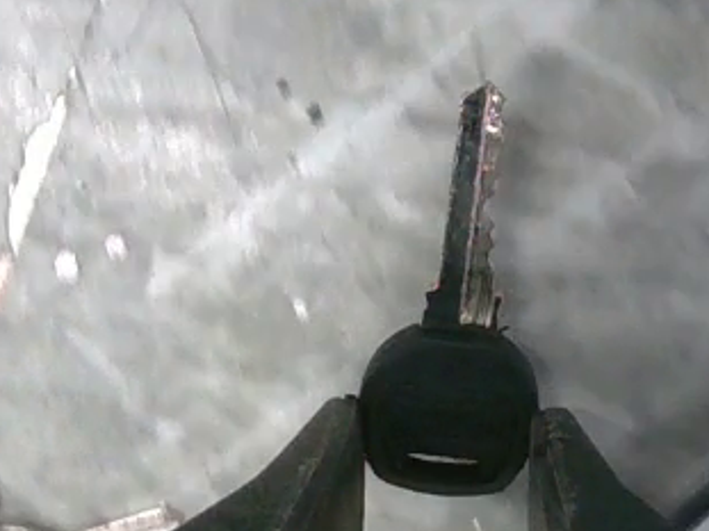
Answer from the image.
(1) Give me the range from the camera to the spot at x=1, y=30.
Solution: Roughly 5.7 in
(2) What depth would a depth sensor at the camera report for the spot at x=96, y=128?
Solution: Roughly 5.8 in
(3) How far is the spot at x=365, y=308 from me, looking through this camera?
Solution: Roughly 6.0 in
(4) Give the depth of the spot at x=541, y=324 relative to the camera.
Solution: Roughly 5.9 in
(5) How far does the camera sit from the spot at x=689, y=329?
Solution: Roughly 5.7 in
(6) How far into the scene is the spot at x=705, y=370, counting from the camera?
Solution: Roughly 5.8 in
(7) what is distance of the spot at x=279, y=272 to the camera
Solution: Roughly 6.0 in
